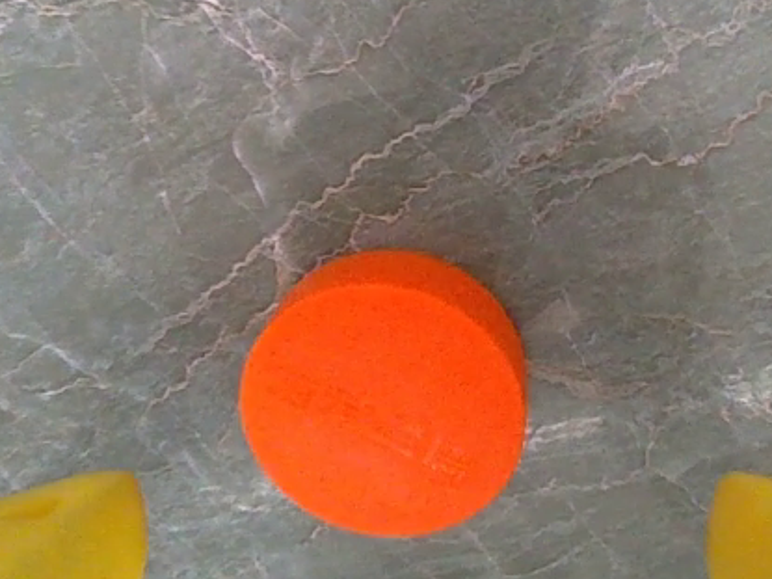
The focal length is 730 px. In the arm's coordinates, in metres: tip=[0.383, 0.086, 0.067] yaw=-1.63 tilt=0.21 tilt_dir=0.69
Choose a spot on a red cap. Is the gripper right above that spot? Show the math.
Red cap: at (384, 393)
Where the gripper would land: (452, 392)
Offset right in the picture ≈ -0.012 m
Offset up in the picture ≈ -0.002 m
Picture right, in the arm's axes = (cos(yaw), sin(yaw)) = (cos(-1.63), sin(-1.63)) = (-0.059, -0.998)
Picture up, in the arm's axes = (-sin(yaw), cos(yaw)) = (0.998, -0.059)
Move = offset right × picture right + offset up × picture up = -0.012 × (-0.059, -0.998) + (-0.002) × (0.998, -0.059) = (-0.001, 0.012) m
Target = tip + move = (0.383, 0.086) + (-0.001, 0.012) = (0.382, 0.098) m
Length of the move = √((-0.001)² + 0.012²) = 0.012 m
Lined up (within 0.02 m)? 0.012 < 0.02, so yes
